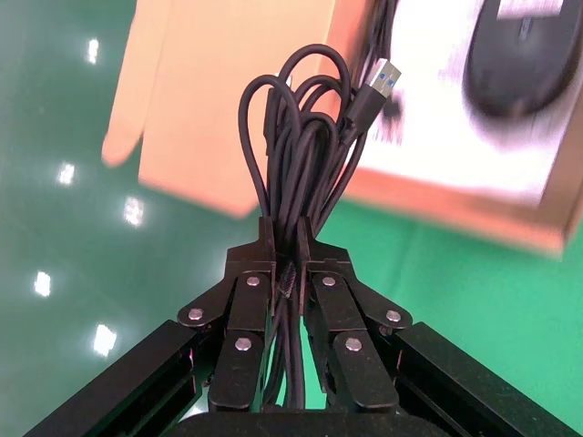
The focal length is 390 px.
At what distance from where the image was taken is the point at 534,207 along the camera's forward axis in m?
0.267

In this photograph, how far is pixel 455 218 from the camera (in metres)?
0.287

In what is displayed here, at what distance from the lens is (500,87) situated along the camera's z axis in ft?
0.873

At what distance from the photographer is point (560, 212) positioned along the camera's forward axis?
26.0 centimetres

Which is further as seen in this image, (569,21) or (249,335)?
(569,21)

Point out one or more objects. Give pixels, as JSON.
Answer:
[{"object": "coiled black data cable", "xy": [300, 155]}]

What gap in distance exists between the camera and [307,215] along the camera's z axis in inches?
6.32

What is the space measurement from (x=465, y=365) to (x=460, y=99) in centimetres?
23.0

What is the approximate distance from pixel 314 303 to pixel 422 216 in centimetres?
20.3

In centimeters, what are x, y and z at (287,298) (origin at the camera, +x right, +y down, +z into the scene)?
(-0.2, 3.2, 15.6)

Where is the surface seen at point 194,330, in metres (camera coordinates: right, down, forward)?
(-0.024, 0.028, 0.096)

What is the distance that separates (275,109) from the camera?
6.39 inches

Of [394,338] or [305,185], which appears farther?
[305,185]

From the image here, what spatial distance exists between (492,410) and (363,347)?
2.6cm

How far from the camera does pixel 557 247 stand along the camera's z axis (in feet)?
0.862

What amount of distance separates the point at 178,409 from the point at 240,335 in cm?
2.4

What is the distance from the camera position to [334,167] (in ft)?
0.535
